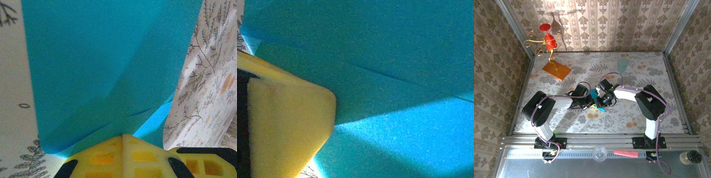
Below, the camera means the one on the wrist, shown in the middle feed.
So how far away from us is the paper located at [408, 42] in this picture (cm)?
7.5 cm
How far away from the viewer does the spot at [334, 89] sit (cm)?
8.7 cm
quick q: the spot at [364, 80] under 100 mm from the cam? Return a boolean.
true
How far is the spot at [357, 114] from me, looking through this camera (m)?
0.085 m
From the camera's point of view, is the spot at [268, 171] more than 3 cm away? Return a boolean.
true
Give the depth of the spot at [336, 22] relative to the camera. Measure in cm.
8.2 cm
